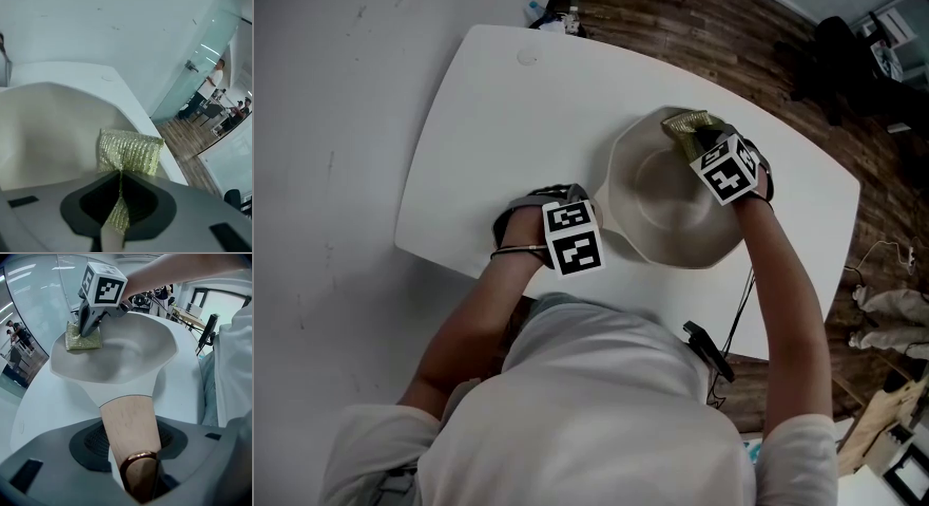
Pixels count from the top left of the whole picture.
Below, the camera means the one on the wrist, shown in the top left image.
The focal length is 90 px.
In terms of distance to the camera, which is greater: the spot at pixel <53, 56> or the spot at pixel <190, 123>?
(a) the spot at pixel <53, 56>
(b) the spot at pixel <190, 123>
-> b
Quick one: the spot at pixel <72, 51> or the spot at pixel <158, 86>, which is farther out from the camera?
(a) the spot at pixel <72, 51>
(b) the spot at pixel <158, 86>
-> b
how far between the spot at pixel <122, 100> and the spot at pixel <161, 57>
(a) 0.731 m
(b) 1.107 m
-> a
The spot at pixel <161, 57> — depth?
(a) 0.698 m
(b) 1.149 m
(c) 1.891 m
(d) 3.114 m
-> a
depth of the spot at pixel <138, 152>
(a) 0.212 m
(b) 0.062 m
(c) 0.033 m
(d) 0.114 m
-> d
